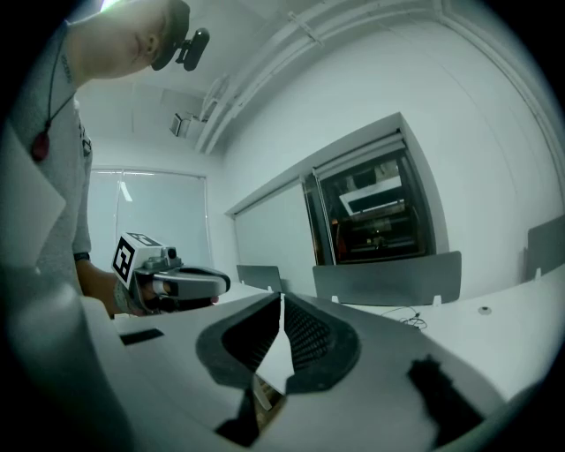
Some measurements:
Could you estimate how far the spot at (316, 215) is from the camera?
1.12 m

What's nearer the camera in this picture, the spot at (284, 207) or the spot at (228, 161)?
the spot at (284, 207)

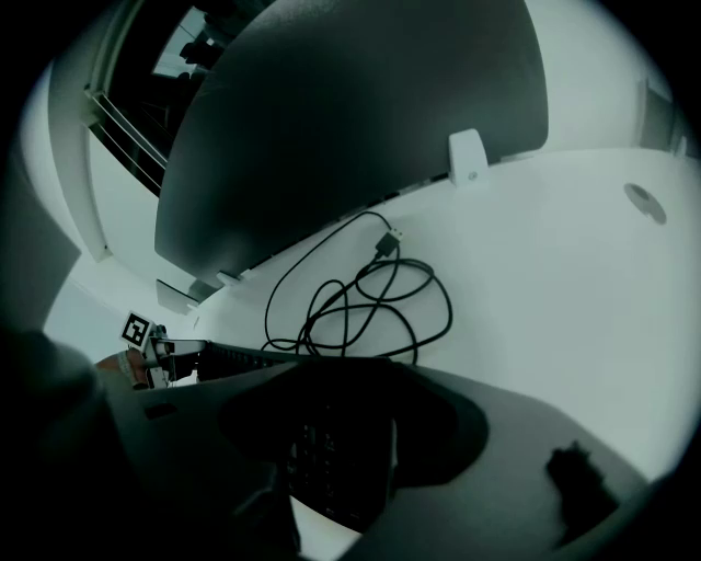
Could you estimate how far the spot at (245, 174) is from the camera?
0.17 m

What's nearer the camera in this picture, the spot at (375, 194) or the spot at (390, 289)?
the spot at (390, 289)

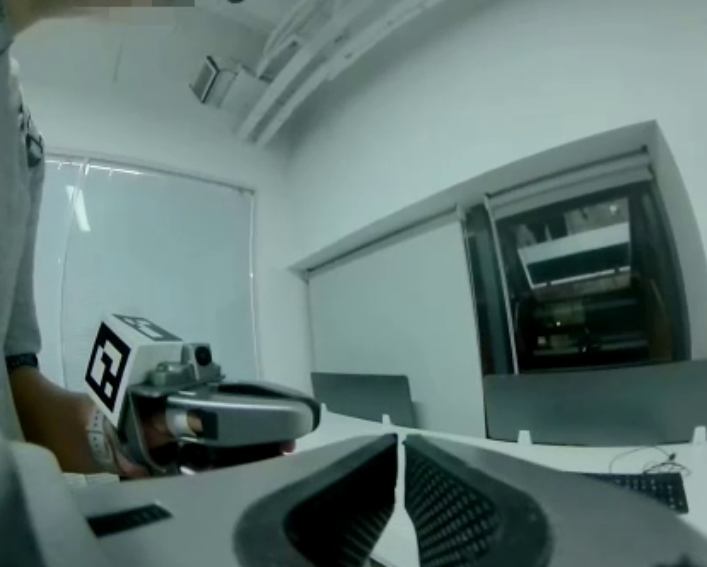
Could you estimate how far the spot at (601, 169) is from the camera?
0.68 m

What's nearer the camera in this picture, the spot at (221, 169) or the spot at (480, 260)?
the spot at (480, 260)

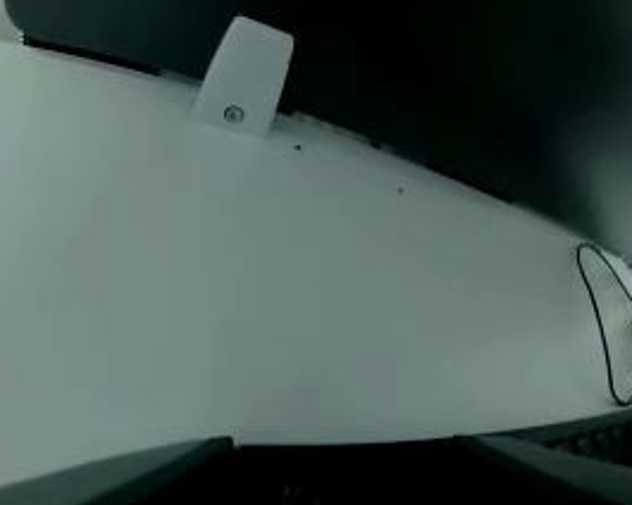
Could you estimate how far the spot at (623, 227) is from the camera?
0.32 m

What's nearer the camera in this picture, the spot at (265, 189) or the spot at (103, 217)?
the spot at (103, 217)

